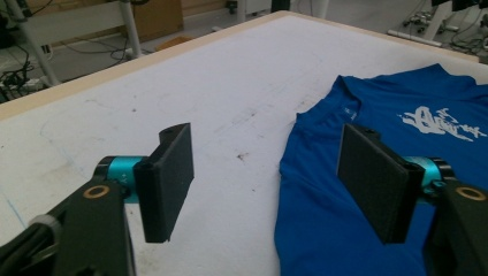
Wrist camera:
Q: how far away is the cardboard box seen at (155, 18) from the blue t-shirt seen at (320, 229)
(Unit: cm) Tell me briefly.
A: They're about 242.4 centimetres apart.
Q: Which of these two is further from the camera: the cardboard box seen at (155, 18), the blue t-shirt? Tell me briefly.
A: The cardboard box is farther.
